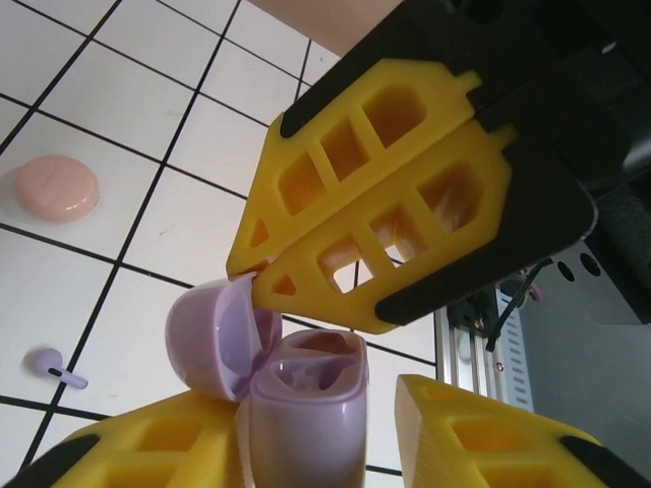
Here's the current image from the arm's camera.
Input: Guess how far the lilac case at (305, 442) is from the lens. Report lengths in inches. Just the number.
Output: 2.4
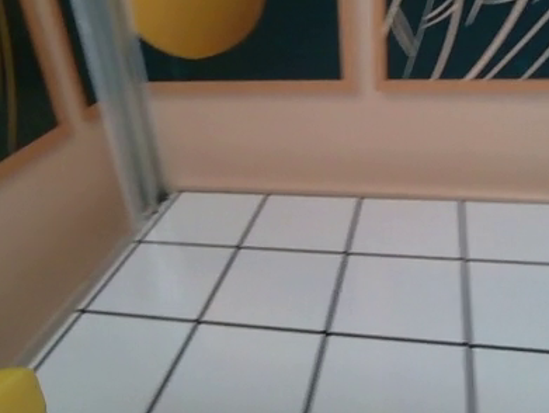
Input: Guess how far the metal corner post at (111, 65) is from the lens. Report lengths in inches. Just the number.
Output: 22.9
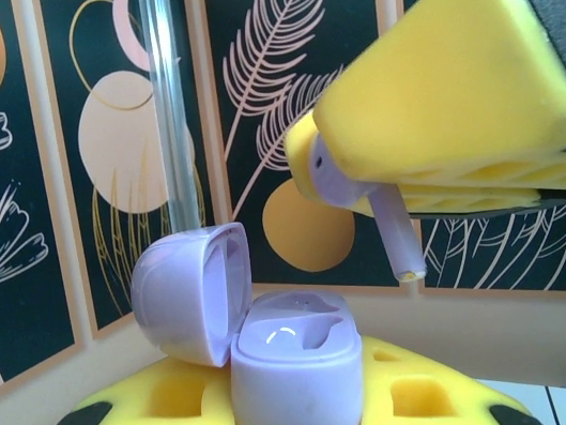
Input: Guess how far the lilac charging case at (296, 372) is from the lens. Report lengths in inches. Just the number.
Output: 2.3
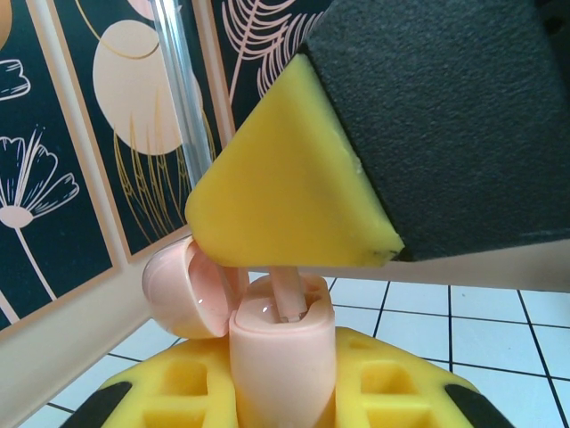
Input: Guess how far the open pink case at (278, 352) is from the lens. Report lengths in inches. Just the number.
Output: 2.3
